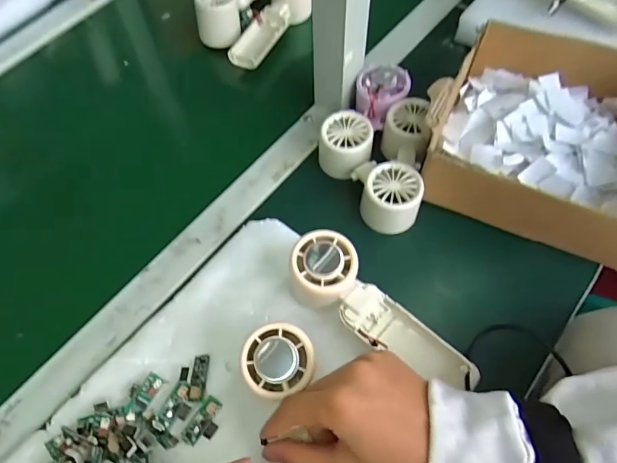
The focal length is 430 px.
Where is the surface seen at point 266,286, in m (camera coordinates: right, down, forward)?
(-0.040, 0.052, 0.400)

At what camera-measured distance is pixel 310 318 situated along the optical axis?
39.0 cm

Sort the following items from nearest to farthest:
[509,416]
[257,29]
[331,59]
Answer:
[509,416] < [331,59] < [257,29]

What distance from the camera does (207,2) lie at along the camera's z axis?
0.545 meters

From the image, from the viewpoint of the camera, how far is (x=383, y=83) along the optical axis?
46.3 cm

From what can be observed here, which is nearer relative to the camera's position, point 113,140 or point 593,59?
point 593,59

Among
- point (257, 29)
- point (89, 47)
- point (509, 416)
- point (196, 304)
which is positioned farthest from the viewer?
point (89, 47)

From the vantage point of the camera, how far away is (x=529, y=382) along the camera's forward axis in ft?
1.137

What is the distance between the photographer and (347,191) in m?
0.471

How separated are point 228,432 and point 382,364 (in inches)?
5.67

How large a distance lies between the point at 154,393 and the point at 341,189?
27.5cm

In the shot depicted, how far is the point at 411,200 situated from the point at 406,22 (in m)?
0.303

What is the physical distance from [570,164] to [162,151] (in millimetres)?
724

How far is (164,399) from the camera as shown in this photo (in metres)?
0.350

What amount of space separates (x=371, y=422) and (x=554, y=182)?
305 millimetres

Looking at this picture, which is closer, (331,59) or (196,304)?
(196,304)

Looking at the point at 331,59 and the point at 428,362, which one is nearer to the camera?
the point at 428,362

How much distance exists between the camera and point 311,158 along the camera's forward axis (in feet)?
1.569

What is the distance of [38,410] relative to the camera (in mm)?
357

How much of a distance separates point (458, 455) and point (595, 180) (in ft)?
1.024

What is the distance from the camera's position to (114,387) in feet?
1.157

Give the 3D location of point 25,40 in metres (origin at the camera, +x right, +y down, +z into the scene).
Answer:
(-0.411, -0.277, 0.606)

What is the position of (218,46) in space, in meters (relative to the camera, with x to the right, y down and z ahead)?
(-0.121, -0.244, 0.569)
